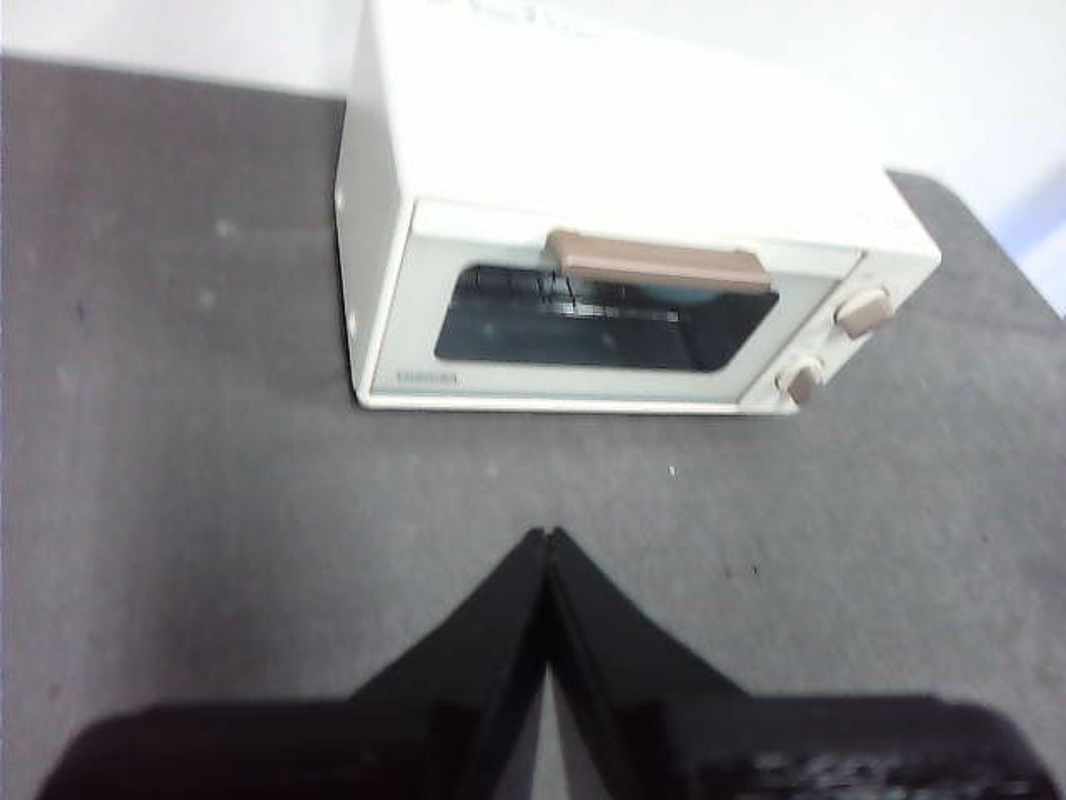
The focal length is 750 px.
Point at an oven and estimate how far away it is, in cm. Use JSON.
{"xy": [615, 252], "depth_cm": 40.9}
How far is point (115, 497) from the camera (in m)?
0.432
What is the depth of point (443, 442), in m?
0.529
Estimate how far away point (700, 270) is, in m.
0.426
